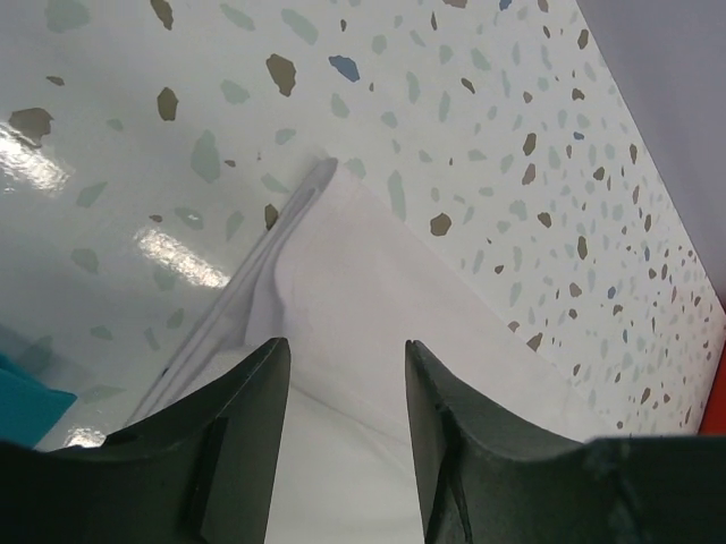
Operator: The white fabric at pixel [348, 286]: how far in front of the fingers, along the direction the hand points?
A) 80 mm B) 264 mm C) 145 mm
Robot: A) 80 mm
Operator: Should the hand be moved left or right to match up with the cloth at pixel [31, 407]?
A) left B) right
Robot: A) left
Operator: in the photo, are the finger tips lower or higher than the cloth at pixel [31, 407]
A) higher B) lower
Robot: A) higher
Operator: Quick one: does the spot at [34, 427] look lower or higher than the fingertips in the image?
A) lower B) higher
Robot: A) lower
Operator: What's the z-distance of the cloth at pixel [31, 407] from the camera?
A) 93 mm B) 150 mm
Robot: B) 150 mm
